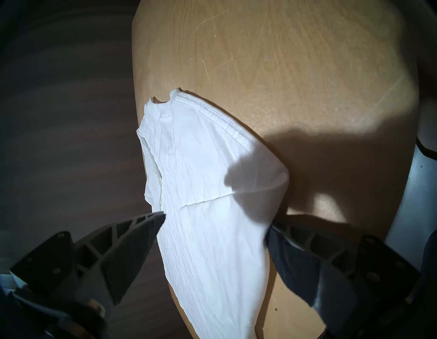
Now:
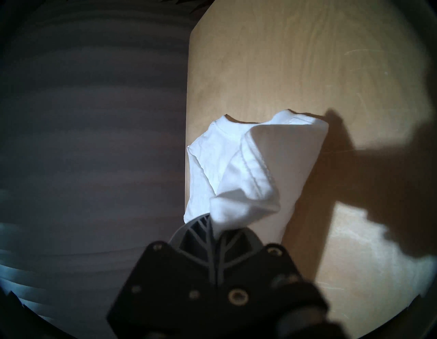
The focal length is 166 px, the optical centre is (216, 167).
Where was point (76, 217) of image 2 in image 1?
[56, 213]
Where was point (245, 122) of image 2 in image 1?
[161, 99]
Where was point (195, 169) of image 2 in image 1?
[145, 150]
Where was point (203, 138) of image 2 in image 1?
[143, 120]
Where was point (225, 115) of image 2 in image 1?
[152, 97]
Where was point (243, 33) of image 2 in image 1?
[155, 22]
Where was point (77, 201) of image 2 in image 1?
[54, 197]
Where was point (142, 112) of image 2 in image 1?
[104, 102]
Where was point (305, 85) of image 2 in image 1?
[181, 61]
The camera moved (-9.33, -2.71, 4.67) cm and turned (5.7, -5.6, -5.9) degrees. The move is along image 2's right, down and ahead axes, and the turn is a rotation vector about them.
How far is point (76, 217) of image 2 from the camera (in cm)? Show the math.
Match in image 1: (56, 213)
Lens distortion: too large to triangulate
Depth ~ 84.9 cm
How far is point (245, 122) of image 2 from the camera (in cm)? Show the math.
Match in image 1: (161, 99)
Lens distortion: small
Without the rotation = (161, 99) rotated by (-5.7, 5.6, 5.9) degrees = (186, 115)
Parallax in x = 186 - 245 = -59 px
Pixels from centre = 186 - 216 = -30 px
Depth = (focal length * move right - pixels from centre * move ahead) / parallax = (166 * (-9.33) - (-30) * 4.67) / (-59) = (-1548.78 - (-140.1)) / (-59) = -1408.68 / (-59) = 23.9 cm
